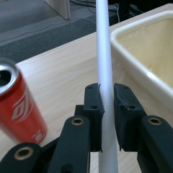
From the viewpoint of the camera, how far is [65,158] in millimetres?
51

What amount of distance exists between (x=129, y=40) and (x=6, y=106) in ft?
0.612

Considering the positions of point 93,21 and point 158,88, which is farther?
point 93,21

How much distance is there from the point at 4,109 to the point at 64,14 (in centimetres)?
176.5

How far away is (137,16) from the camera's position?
524 millimetres

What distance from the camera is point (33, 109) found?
0.209 meters

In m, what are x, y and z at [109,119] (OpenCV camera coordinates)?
(0.014, 0.020, 0.093)

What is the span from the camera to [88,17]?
1.760m

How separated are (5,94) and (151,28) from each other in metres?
0.229

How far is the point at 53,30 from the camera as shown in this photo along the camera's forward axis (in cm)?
160.4

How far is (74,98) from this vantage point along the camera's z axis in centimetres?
32.1

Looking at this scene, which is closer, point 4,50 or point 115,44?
point 115,44

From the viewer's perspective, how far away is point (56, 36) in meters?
1.542

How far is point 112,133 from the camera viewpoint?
0.292 feet

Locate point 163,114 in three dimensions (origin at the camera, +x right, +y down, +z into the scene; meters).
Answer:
(0.085, 0.031, 0.168)

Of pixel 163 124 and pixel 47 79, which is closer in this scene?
pixel 163 124

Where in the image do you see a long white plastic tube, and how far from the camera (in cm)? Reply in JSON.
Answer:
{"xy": [105, 72], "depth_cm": 11.0}

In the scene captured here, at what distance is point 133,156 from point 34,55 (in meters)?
1.302
